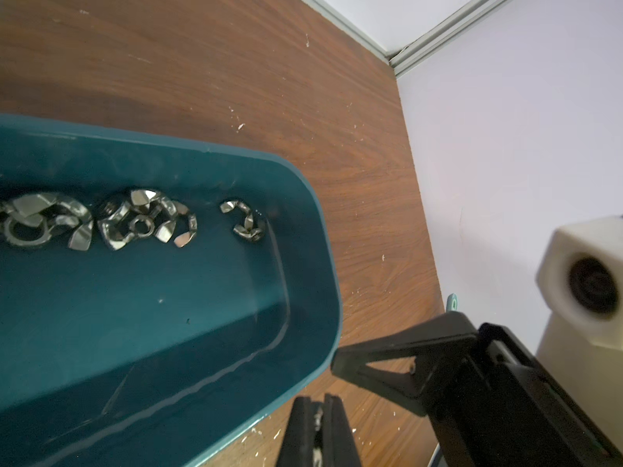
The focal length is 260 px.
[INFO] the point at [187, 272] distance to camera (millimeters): 204
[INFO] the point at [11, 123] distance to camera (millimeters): 109
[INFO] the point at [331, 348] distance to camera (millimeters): 210
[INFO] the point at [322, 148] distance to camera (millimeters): 372
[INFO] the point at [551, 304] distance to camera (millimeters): 100
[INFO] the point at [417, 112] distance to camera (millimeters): 622
